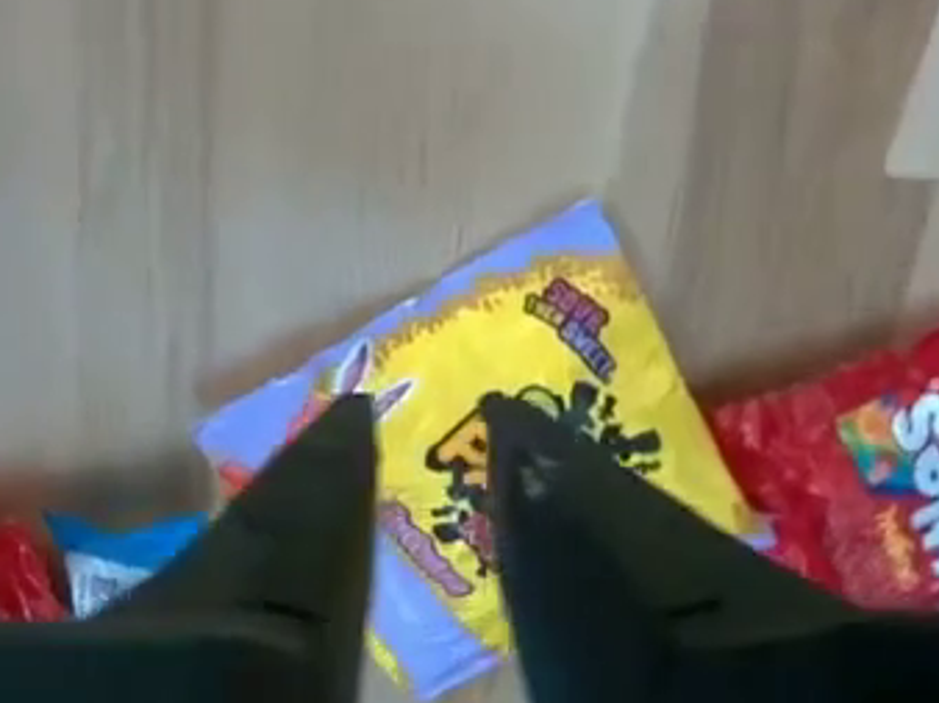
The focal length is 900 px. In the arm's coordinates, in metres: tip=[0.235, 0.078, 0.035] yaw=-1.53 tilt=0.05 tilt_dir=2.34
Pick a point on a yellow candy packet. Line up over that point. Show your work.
Yellow candy packet: at (534, 329)
Where the gripper would land: (430, 289)
Gap right in the image ≈ 0.018 m
Gap up in the image ≈ -0.006 m
Image right, in the arm's axes = (cos(yaw), sin(yaw)) = (cos(-1.53), sin(-1.53)) = (0.041, -0.999)
Image up, in the arm's axes = (-sin(yaw), cos(yaw)) = (0.999, 0.041)
Move = gap right × image right + gap up × image up = 0.018 × (0.041, -0.999) + (-0.006) × (0.999, 0.041) = (-0.005, -0.018) m
Target = tip + move = (0.235, 0.078) + (-0.005, -0.018) = (0.230, 0.060) m
Length of the move = √((-0.005)² + (-0.018)²) = 0.019 m
Already lined up (within 0.02 m)? 0.019 < 0.02, so yes
